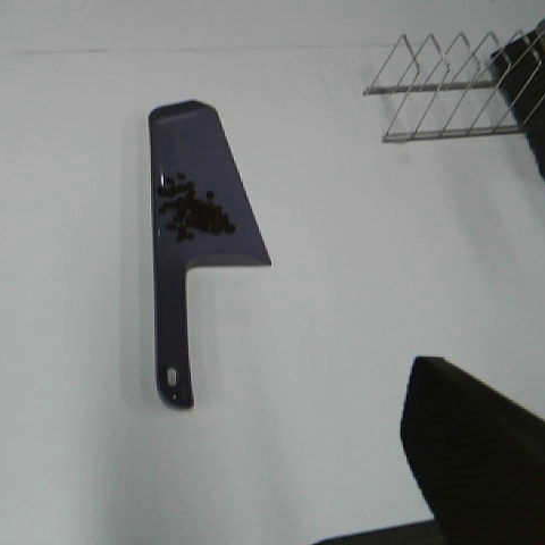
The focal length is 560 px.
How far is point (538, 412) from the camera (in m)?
0.500
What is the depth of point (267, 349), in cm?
50.3
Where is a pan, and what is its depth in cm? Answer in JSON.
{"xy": [203, 147], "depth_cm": 61.7}
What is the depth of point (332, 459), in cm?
46.0
